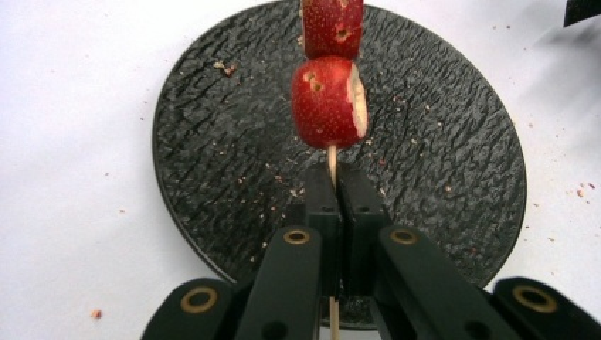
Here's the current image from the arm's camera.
Where in the image do you see the skewer, and how far from the camera (in inches)? Not visible? Then just say "missing".
330,162, 4.0 in
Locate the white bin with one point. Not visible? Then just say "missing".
missing
Find any fruit and give the pixel. Not visible? Then just say "missing".
328,101
